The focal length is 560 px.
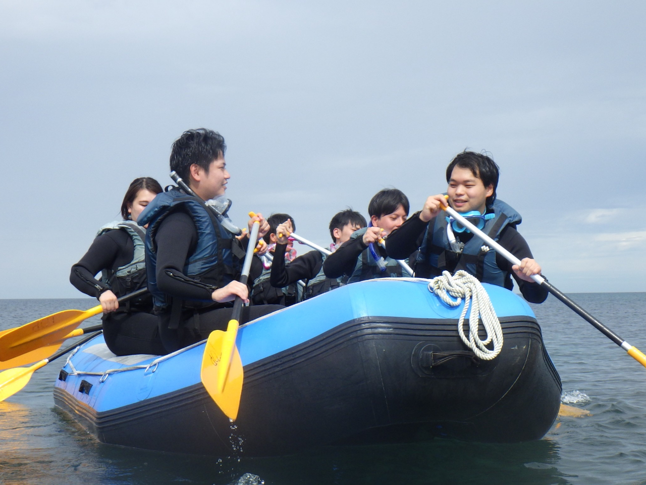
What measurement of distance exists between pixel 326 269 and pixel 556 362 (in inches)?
210

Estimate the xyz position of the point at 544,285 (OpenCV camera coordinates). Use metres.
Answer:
(1.20, 0.23, 3.02)

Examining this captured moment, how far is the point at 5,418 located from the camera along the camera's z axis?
16.3 ft

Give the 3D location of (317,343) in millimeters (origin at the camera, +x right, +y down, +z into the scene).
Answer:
(-25, 482, 2664)

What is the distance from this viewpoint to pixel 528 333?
2.74 metres

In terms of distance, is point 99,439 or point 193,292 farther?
point 99,439

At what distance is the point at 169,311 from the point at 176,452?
820 mm

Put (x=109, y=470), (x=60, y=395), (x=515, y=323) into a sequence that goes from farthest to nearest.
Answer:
(x=60, y=395)
(x=109, y=470)
(x=515, y=323)

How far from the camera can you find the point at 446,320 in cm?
262

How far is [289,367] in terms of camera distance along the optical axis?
2.72 metres

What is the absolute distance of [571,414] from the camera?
4590 millimetres

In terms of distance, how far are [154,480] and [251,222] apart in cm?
161

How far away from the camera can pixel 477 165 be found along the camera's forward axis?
334 centimetres

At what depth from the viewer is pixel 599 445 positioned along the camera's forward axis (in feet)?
12.1

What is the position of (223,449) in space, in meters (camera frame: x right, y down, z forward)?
(-0.54, 1.13, 3.04)

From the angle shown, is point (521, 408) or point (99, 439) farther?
point (99, 439)

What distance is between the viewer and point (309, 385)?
8.81 ft

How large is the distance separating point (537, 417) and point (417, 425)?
0.68 m

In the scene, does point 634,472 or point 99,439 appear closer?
point 634,472

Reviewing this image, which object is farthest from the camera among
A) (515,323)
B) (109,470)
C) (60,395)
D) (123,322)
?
(60,395)

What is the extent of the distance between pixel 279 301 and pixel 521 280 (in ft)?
10.2

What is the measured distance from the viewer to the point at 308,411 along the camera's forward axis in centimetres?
272

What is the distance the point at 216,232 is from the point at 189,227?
0.18 m
